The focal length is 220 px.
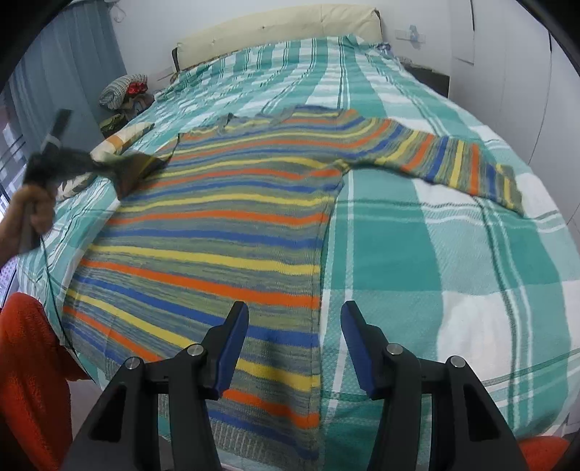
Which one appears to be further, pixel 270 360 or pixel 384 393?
pixel 270 360

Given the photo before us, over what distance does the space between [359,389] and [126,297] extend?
0.224 m

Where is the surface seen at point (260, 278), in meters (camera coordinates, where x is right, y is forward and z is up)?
(-0.025, 0.172, -0.024)

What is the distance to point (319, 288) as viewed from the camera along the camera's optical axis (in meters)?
0.159

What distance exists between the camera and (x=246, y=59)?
1.026 meters

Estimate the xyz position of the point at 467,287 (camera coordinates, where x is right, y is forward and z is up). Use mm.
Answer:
(138, 136, -31)

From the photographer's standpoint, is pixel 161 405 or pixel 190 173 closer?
pixel 161 405

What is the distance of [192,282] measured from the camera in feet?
0.586

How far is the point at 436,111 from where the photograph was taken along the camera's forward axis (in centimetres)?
31.9

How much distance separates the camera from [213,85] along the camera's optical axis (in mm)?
991

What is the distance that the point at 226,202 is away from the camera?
234mm

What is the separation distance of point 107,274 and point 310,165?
11.28 inches

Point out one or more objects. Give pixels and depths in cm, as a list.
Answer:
- striped sweater [225, 217]: 21.9 cm
- bed [453, 232]: 16.6 cm

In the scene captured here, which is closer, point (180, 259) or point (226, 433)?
point (226, 433)

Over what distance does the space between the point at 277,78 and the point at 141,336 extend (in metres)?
1.058

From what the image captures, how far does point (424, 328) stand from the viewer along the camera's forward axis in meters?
0.128

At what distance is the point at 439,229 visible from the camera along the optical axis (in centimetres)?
17.2

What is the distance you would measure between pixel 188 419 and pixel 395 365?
70mm
